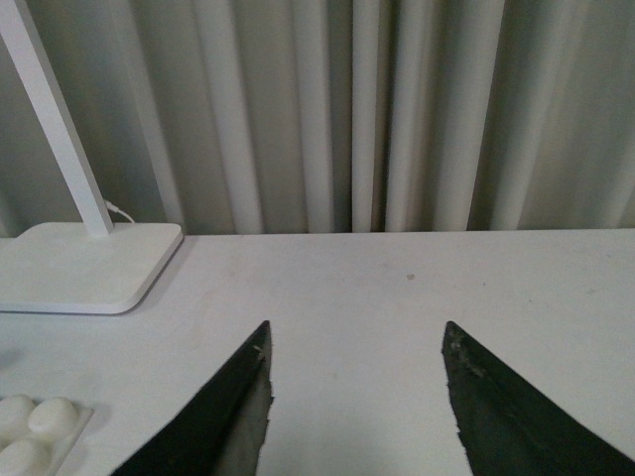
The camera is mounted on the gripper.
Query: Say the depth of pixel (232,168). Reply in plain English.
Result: 50.3 cm from the camera.
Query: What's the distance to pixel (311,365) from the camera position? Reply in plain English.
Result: Pixel (311,365) sits about 33.4 cm away.
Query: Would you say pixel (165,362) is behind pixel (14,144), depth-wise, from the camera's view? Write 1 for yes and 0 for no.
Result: 0
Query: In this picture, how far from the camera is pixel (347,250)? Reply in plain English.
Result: That's 48.6 cm.
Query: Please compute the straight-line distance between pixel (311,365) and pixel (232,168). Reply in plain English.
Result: Somewhere around 28.1 cm.
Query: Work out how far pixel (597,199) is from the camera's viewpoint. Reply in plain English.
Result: 50.2 cm or so.
